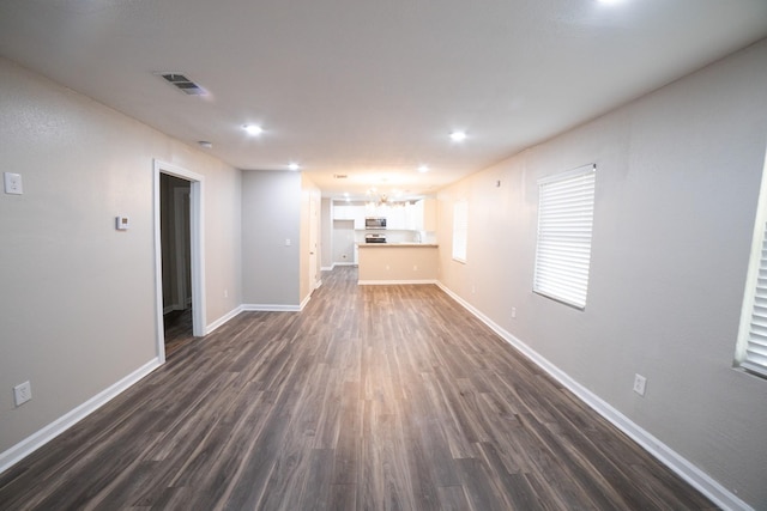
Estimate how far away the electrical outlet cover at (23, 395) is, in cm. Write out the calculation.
Endpoints: (28, 380), (16, 406)
Real span: about 17.9 cm
Span in pixels = sqrt((28 - 16)^2 + (406 - 380)^2) = 29 px
Focal length: about 290 px
Depth = focal length * real span / span in pixels = 290 * 17.9 / 29 = 179.0 cm
